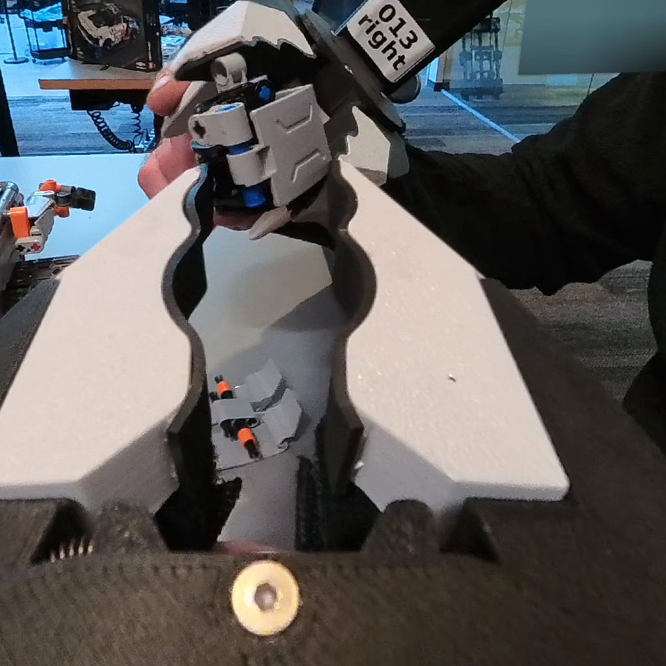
**Say the depth of the spot at pixel x=443, y=161.
[A] 16.5 cm [B] 26.6 cm [C] 69.0 cm [D] 42.8 cm**
D

**What's the distance between the spot at pixel x=497, y=194 and the spot at pixel x=478, y=436?
[A] 39.8 cm [B] 21.0 cm**
A

**Find the depth of the spot at pixel x=258, y=349.
[A] 132.5 cm [B] 37.5 cm [C] 70.5 cm [D] 19.9 cm**
B

**What distance is the spot at pixel x=497, y=194 from the camera at?
[A] 19.9 cm [B] 29.4 cm [C] 43.5 cm**
C

**Next: the spot at pixel x=130, y=359 or the spot at pixel x=272, y=492, which is closer to the camera?
[A] the spot at pixel x=272, y=492 [B] the spot at pixel x=130, y=359**
B

**What is the Euclidean distance between the spot at pixel x=272, y=492 and the spot at pixel x=443, y=161?
[A] 28.4 cm [B] 60.5 cm**
A

**Tell me the distance from the viewpoint to the spot at pixel x=478, y=436.
[A] 15.6 cm [B] 1.7 cm [C] 7.4 cm [D] 3.5 cm**
C

**How far are the spot at pixel x=130, y=359 and the spot at pixel x=403, y=504 from each other?
[A] 4.1 cm [B] 6.1 cm**
A

